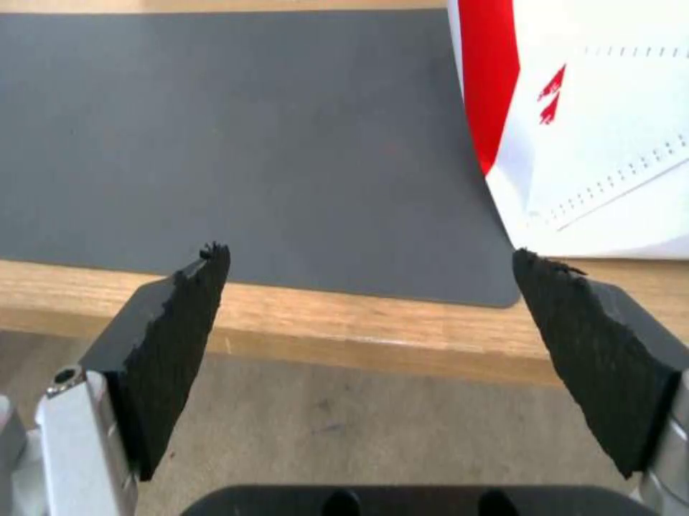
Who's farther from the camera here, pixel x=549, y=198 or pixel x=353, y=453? pixel x=353, y=453
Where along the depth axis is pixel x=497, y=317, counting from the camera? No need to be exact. 19 centimetres
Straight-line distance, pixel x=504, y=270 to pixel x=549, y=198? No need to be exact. 4 centimetres
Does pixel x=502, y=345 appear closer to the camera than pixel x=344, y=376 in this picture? yes
